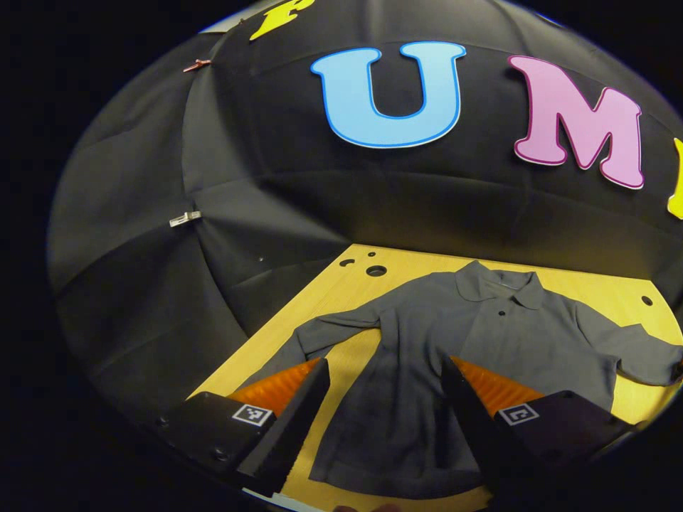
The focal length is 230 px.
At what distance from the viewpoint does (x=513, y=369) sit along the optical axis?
217mm

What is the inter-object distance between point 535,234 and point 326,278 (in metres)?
0.527

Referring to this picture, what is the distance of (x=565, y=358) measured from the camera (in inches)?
7.15

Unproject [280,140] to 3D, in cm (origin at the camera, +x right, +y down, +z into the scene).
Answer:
(-18.1, -35.2, 53.4)

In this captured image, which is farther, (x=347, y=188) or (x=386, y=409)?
(x=347, y=188)

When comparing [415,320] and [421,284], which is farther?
[421,284]

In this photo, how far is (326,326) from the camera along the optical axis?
383mm

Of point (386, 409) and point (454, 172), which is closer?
point (386, 409)

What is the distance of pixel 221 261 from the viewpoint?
67.3 cm

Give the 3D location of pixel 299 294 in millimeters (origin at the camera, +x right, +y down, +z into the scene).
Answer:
(-98, 98, 512)

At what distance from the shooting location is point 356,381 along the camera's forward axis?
27.7 cm

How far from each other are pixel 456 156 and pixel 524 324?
0.389m

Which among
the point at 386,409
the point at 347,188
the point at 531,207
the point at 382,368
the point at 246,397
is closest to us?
the point at 246,397

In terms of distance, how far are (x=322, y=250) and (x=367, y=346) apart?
0.439 meters

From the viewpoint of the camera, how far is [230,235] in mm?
663

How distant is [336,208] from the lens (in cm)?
61.3

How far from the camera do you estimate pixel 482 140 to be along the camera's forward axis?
0.312m

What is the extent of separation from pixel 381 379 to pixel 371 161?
0.478 m

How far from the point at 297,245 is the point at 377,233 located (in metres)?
0.257

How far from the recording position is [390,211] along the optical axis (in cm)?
54.6

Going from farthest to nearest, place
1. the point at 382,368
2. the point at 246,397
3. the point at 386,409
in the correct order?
1. the point at 382,368
2. the point at 386,409
3. the point at 246,397

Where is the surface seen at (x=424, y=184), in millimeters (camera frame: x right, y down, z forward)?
(174, -179, 448)

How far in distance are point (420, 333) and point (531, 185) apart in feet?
1.309
